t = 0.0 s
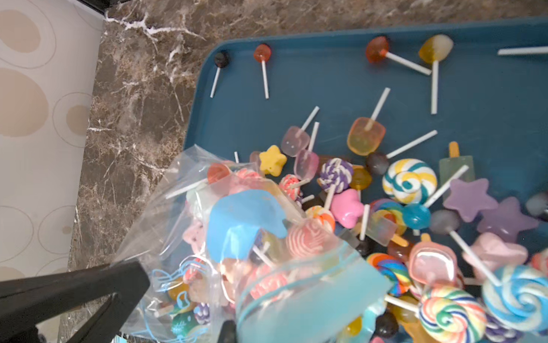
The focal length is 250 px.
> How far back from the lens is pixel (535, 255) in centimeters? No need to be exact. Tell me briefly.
In camera coordinates, pixel (535, 255) has a depth of 14 cm.
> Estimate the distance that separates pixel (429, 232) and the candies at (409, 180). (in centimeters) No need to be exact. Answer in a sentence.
The direct distance between pixel (429, 232) and the candies at (409, 180) works out to 3 cm.
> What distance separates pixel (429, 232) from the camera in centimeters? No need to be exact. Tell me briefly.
Pixel (429, 232) is at a depth of 17 cm.
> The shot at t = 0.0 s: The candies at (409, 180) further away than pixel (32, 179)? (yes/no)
no
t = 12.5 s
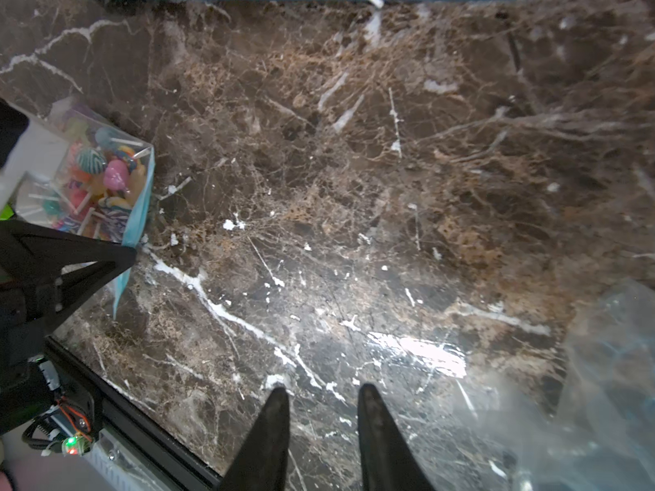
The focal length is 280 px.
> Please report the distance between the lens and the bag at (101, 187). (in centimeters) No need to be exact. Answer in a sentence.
Seen from the camera, the bag at (101, 187) lies at a depth of 23 cm.
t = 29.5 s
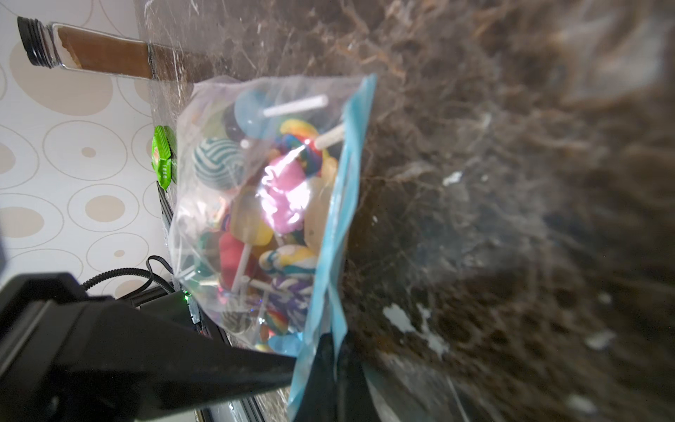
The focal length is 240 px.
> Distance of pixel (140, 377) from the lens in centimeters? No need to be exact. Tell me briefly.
Measured from the camera, pixel (140, 377) is 8 cm away.
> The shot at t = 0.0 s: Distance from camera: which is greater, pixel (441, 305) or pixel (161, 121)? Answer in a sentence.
Between pixel (441, 305) and pixel (161, 121), the object deeper in the scene is pixel (161, 121).
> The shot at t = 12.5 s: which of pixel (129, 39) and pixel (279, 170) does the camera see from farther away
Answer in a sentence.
Measured from the camera, the farther of pixel (129, 39) and pixel (279, 170) is pixel (129, 39).
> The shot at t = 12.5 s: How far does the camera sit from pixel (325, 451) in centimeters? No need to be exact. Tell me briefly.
Along the camera's viewing axis, pixel (325, 451) is 20 cm out.
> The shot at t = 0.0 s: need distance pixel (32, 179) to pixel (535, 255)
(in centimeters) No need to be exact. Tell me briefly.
The distance from pixel (32, 179) to pixel (535, 255) is 65 cm.
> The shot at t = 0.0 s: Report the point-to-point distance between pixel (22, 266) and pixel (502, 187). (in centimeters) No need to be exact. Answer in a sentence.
Pixel (502, 187) lies at a distance from pixel (22, 266) of about 70 cm.
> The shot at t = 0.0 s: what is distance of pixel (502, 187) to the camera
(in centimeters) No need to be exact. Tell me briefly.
The distance from the camera to pixel (502, 187) is 15 cm.
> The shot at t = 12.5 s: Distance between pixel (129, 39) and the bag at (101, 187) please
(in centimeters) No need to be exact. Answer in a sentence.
A straight line from pixel (129, 39) to the bag at (101, 187) would be 12 cm long.
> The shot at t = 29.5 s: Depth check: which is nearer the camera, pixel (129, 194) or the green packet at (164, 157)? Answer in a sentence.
The nearer to the camera, of pixel (129, 194) and the green packet at (164, 157), is the green packet at (164, 157).
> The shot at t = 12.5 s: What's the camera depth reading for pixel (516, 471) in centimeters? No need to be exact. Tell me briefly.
Looking through the camera, pixel (516, 471) is about 15 cm away.
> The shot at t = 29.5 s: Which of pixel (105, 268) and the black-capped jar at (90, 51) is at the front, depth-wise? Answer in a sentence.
Between pixel (105, 268) and the black-capped jar at (90, 51), the one closer to the camera is the black-capped jar at (90, 51).
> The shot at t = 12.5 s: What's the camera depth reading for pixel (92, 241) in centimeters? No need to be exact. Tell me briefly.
Measured from the camera, pixel (92, 241) is 21 cm away.
